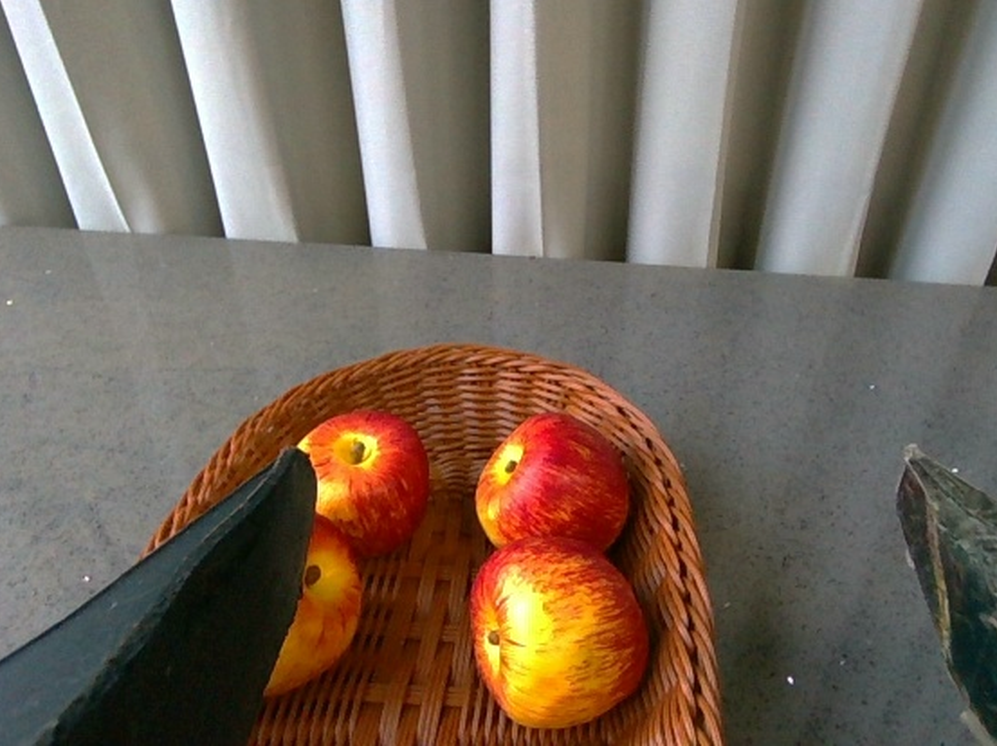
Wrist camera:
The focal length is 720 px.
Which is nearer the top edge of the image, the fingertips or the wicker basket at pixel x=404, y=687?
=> The fingertips
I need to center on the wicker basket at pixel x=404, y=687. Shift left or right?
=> Left
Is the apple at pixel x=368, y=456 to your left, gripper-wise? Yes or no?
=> Yes
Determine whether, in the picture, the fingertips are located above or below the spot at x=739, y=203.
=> Below
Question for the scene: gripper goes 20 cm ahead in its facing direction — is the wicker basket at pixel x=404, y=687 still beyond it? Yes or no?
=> No
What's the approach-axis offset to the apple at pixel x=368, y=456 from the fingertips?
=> Roughly 19 cm
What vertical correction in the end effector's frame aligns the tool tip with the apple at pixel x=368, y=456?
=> Down by 16 cm
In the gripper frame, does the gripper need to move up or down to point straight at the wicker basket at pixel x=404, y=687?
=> Down
